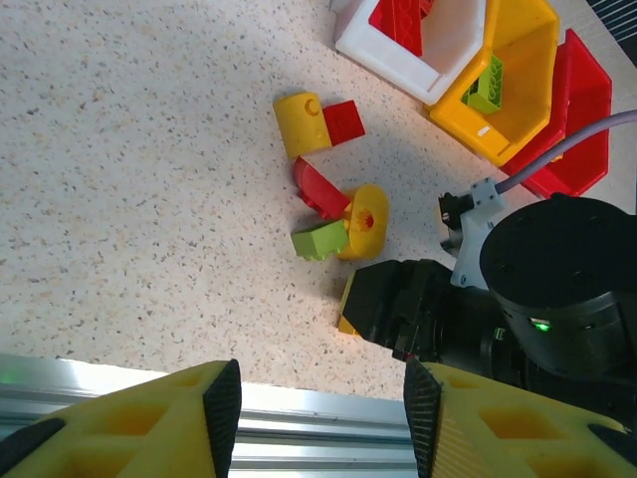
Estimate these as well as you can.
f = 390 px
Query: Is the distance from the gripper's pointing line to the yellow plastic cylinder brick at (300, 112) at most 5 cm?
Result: yes
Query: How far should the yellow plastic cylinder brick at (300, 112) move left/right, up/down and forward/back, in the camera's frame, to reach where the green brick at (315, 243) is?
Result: 1.2 cm right, then 10.1 cm down, then 0.6 cm back
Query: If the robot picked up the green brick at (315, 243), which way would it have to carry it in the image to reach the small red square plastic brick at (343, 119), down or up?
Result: up
